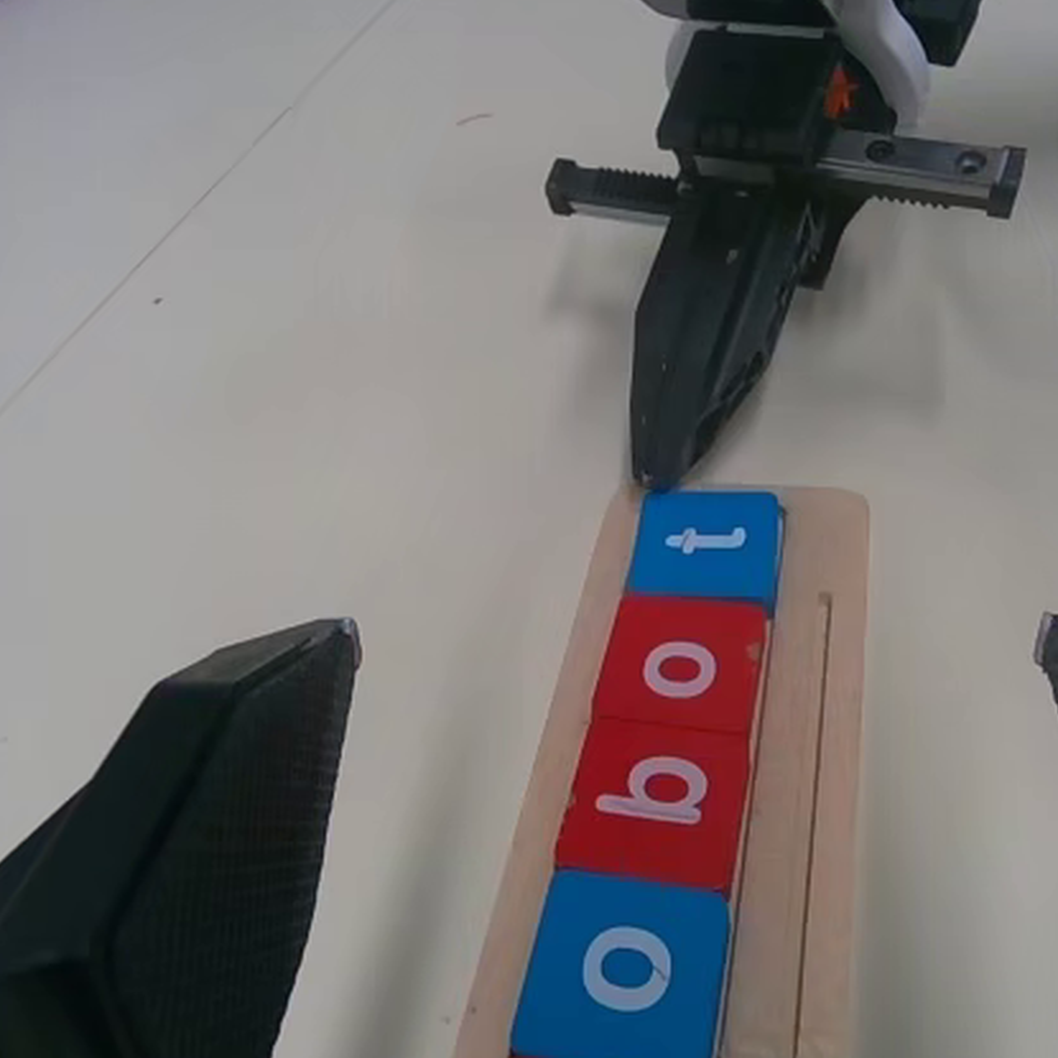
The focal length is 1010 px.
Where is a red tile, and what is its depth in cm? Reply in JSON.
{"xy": [656, 809], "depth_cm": 18.4}
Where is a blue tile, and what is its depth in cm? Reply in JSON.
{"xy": [623, 987], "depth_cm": 16.1}
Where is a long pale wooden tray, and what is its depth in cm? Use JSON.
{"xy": [786, 1026], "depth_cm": 16.3}
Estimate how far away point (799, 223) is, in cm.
24.2
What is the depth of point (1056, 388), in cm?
26.0
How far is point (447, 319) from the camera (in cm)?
31.7
